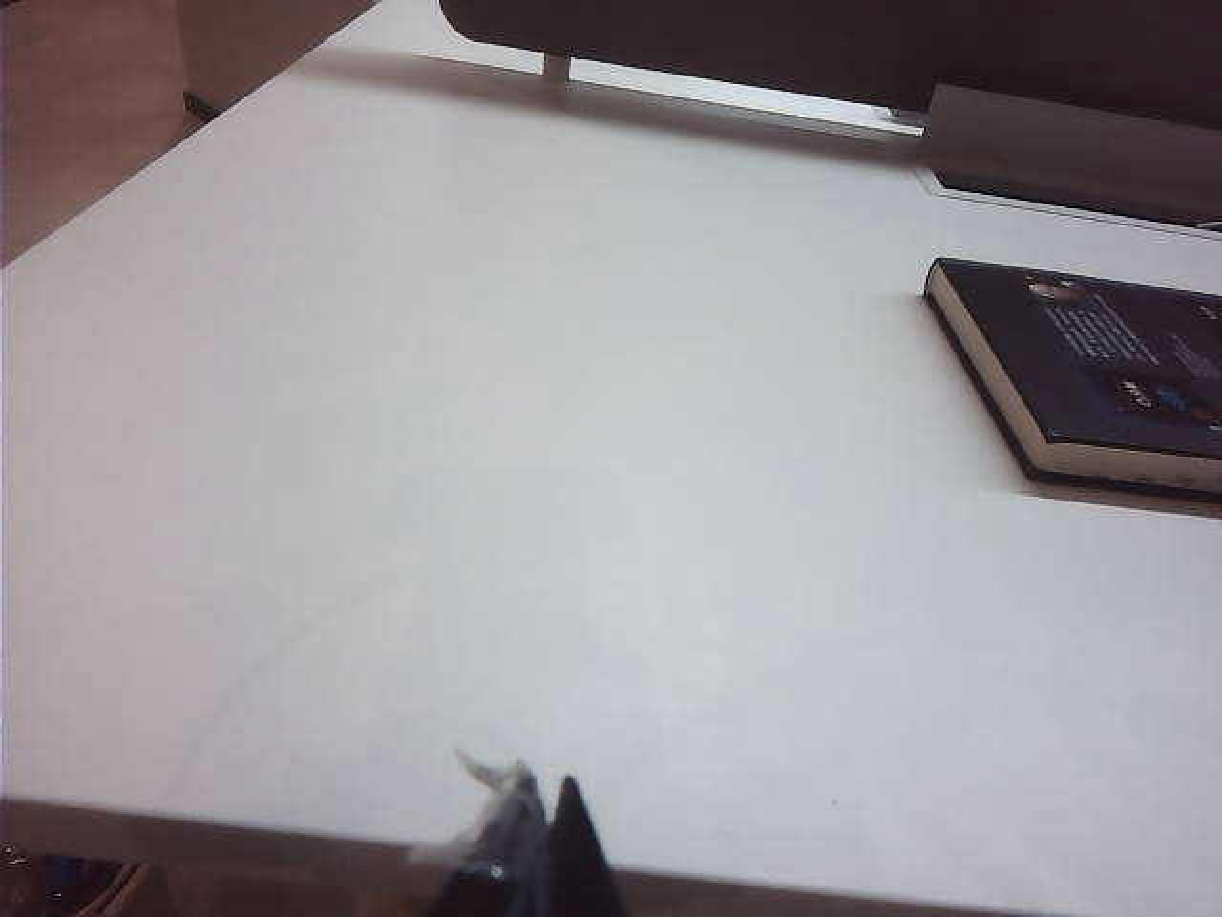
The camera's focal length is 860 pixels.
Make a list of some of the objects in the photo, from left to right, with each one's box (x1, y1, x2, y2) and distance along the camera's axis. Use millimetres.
1. black monitor: [441, 0, 1222, 128]; 718 mm
2. black book: [926, 258, 1222, 493]; 404 mm

